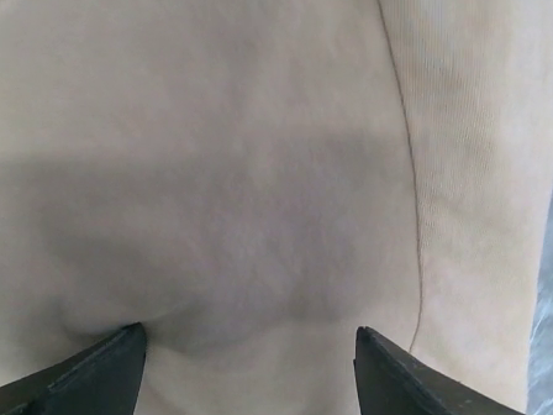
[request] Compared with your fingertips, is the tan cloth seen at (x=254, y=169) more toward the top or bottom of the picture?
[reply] top
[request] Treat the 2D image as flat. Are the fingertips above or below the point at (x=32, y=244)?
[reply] below
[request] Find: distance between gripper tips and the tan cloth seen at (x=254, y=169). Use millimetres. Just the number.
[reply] 50
